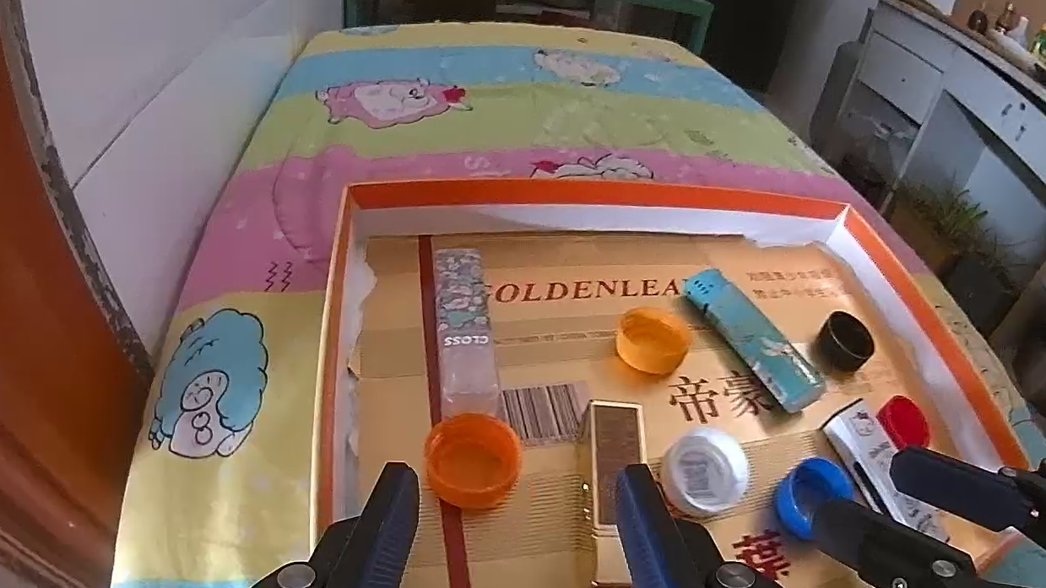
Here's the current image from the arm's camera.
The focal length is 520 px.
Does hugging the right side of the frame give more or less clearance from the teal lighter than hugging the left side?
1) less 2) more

1) less

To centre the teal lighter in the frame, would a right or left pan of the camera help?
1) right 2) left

1) right

